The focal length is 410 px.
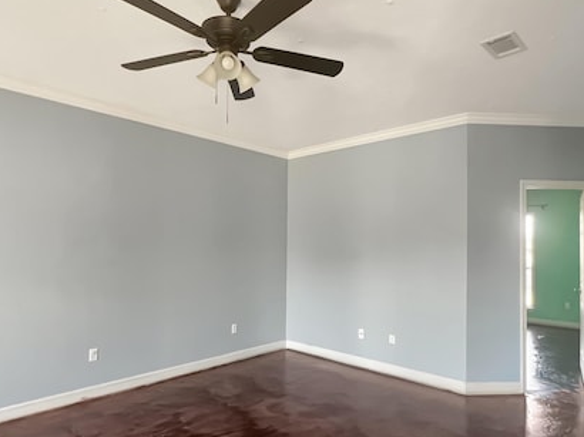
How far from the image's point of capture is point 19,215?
11.3ft

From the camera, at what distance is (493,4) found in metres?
2.10

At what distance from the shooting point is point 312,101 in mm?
3722

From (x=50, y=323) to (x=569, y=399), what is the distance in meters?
4.72

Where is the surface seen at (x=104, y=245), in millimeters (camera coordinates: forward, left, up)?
(3931, 1746, -252)

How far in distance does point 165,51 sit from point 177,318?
109 inches

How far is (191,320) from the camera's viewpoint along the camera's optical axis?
4.58 m

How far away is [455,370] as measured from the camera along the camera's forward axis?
398 centimetres

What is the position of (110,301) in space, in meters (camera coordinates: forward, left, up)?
(3.97, 1.71, -0.78)

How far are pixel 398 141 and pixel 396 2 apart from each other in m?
2.50

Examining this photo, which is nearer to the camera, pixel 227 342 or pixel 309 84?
pixel 309 84

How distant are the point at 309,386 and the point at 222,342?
49.1 inches

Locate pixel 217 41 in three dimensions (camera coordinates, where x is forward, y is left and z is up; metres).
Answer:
(2.05, 0.37, 0.89)

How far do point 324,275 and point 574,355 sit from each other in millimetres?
3440

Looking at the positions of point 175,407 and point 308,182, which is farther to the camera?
point 308,182

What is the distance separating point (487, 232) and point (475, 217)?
20 cm

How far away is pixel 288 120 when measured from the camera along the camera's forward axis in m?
4.29

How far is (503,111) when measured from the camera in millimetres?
3794

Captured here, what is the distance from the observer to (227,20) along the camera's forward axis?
6.32 ft

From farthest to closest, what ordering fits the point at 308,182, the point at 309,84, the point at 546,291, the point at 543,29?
1. the point at 546,291
2. the point at 308,182
3. the point at 309,84
4. the point at 543,29

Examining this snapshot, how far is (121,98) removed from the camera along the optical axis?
12.5 ft

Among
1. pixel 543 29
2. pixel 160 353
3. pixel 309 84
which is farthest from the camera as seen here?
pixel 160 353

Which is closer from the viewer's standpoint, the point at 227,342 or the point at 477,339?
the point at 477,339
